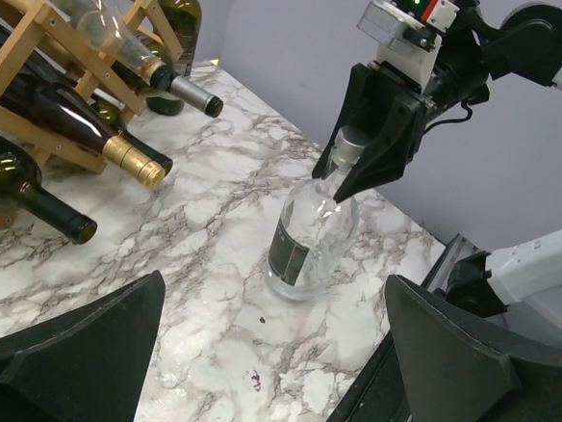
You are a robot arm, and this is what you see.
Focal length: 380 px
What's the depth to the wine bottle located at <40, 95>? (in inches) 15.5
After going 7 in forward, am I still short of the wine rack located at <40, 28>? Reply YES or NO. YES
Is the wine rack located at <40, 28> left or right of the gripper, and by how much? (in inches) left: 9.0
